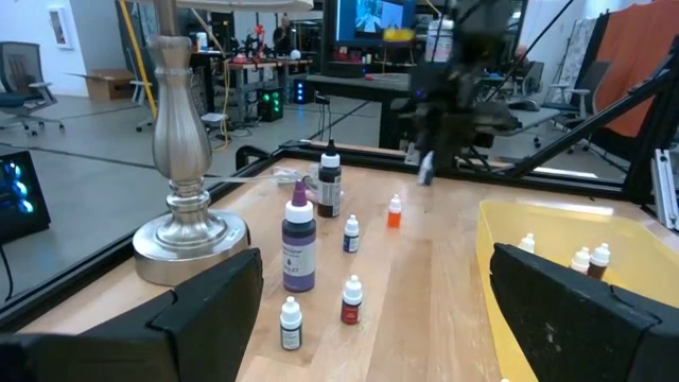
**Is the yellow bin at (552, 229) left or right of the gripper, and by how much? Tell me briefly.**
Approximately 0.256 metres to the right.

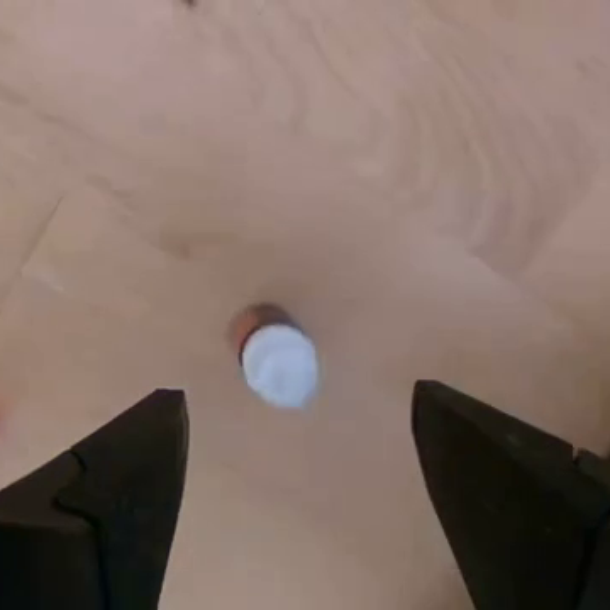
**Is the small brown bottle at (273, 358) left or right of the gripper, and by how much? Tell me briefly.**
Approximately 0.005 metres to the left.

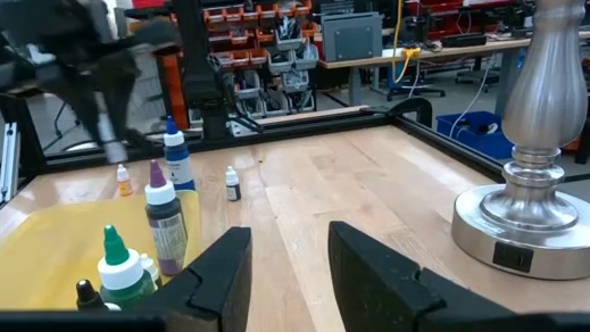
**Is the turned stem at (555, 69) left or right of the gripper, and by how much? Tell me briefly.**
Approximately 0.231 metres to the right.

